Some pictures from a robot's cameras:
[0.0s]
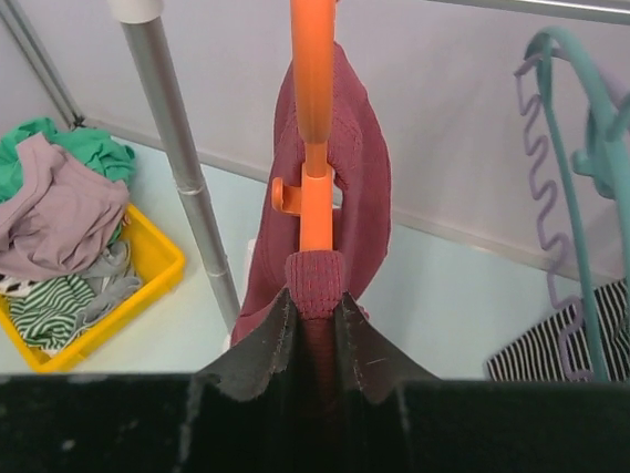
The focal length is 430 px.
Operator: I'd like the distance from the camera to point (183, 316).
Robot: Roughly 67.1 cm from the viewpoint.
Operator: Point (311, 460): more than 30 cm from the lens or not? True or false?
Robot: False.
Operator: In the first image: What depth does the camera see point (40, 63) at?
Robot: About 81.0 cm from the camera.
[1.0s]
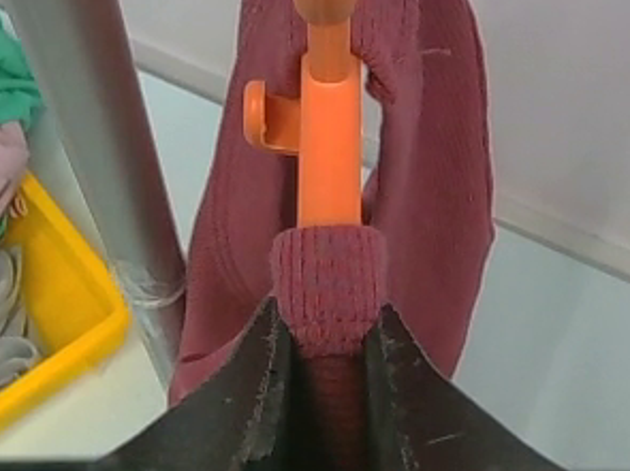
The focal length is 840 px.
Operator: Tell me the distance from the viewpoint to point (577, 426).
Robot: Around 61.1 cm.
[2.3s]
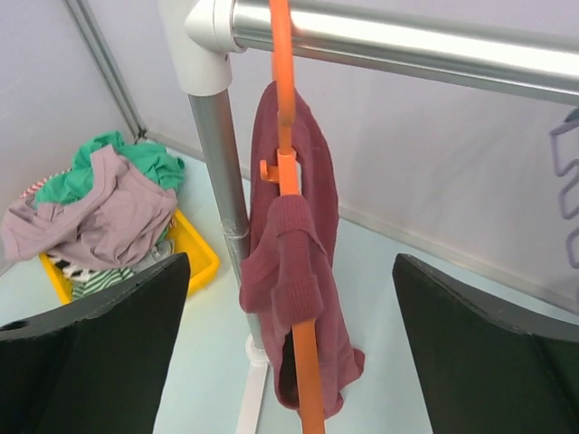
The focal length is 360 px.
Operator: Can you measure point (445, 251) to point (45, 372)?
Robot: Somewhere around 71.6 cm.
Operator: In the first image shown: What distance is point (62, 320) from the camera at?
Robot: 58.5 cm, roughly.
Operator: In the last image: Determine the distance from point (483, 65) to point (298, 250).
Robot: About 10.9 cm, straight-line.
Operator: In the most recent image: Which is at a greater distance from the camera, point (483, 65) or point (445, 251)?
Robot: It's point (445, 251).
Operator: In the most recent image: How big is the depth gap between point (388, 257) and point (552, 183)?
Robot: Approximately 20.0 cm.
